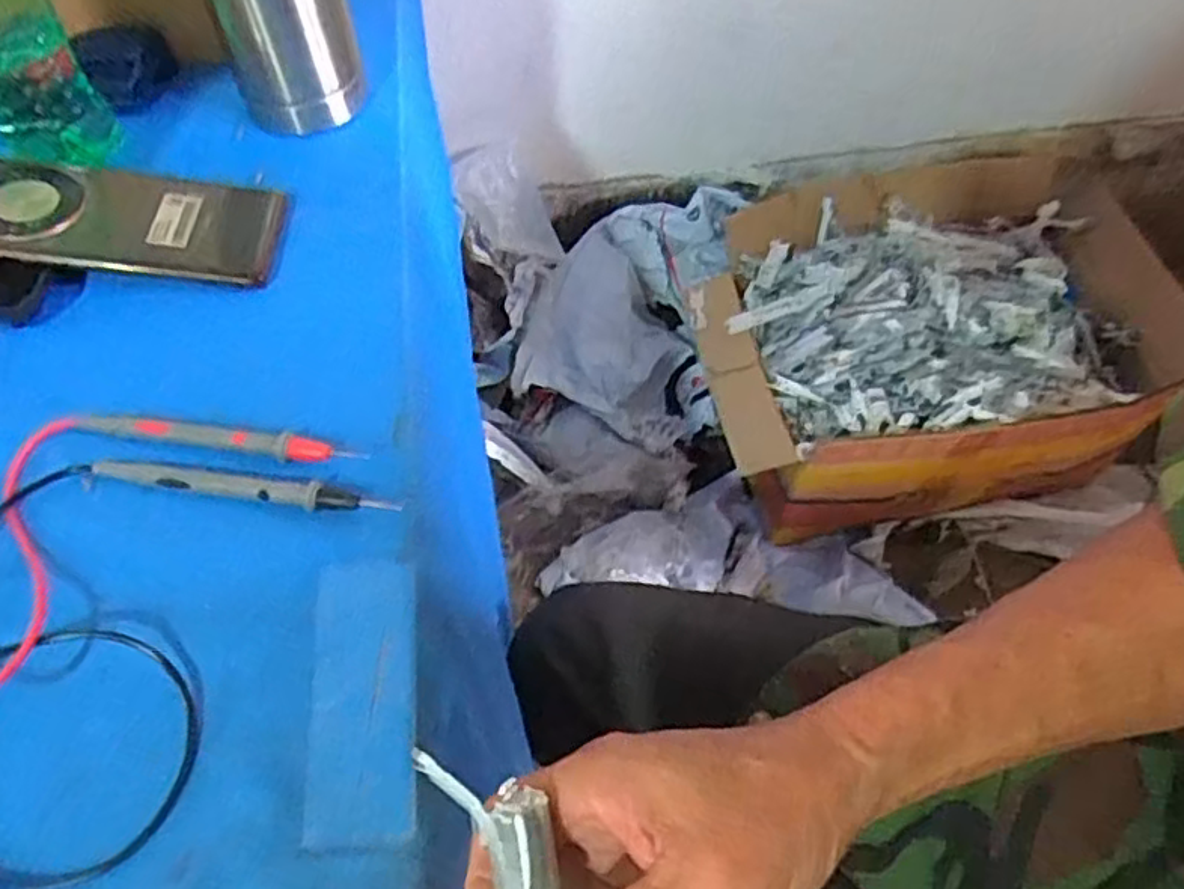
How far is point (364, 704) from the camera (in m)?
0.345
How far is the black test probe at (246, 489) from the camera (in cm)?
39.8
